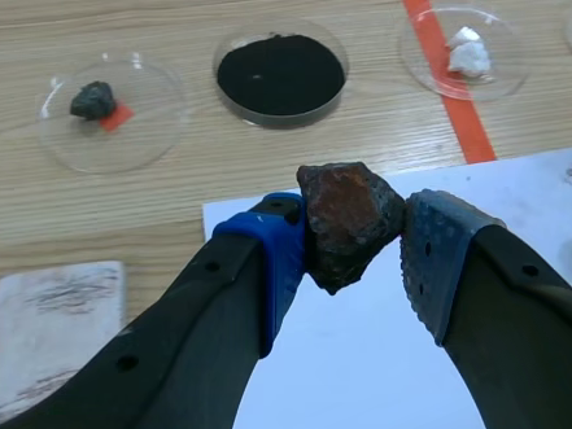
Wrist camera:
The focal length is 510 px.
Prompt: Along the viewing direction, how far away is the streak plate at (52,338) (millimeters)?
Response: The estimated depth of the streak plate at (52,338) from the camera is 245 mm.

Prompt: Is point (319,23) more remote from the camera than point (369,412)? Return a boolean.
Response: true

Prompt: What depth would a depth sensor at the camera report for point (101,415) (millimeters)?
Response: Relative to the camera, point (101,415) sits at a depth of 65 mm.

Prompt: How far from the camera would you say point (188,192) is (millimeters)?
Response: In this image, the depth of point (188,192) is roughly 299 mm.

